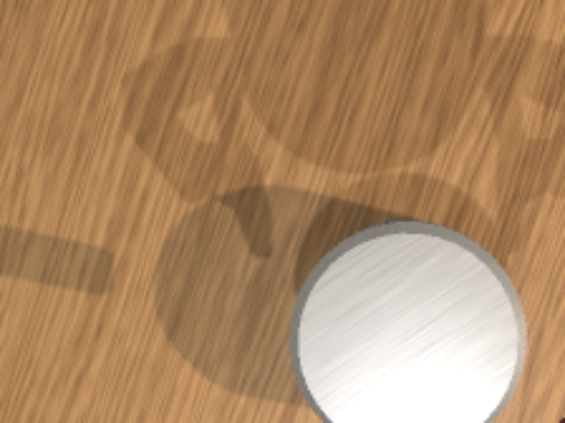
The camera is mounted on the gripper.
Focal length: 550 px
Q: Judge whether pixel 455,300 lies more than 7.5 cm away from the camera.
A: yep
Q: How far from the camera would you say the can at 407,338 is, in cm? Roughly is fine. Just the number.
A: 19
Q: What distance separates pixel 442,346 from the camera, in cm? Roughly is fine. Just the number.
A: 18
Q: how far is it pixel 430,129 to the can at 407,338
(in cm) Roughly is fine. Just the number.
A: 9
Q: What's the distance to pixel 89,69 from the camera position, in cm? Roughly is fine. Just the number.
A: 25
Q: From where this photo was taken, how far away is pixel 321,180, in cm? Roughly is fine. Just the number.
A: 23
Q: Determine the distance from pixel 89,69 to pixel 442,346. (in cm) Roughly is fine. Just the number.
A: 18
